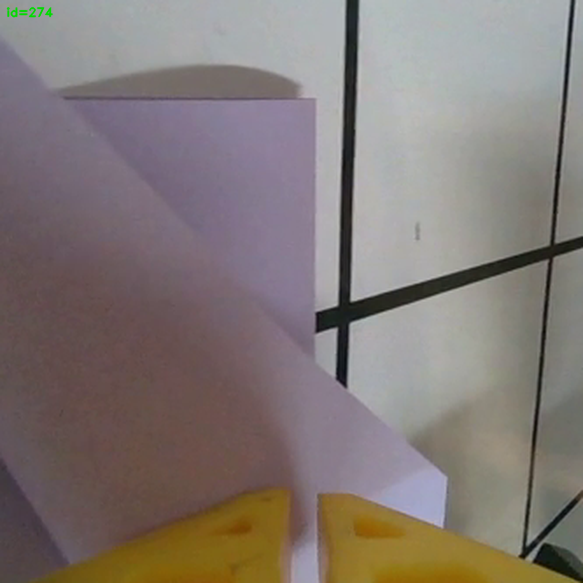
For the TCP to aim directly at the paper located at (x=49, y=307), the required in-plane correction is 2.7 cm to the left and 3.6 cm up.
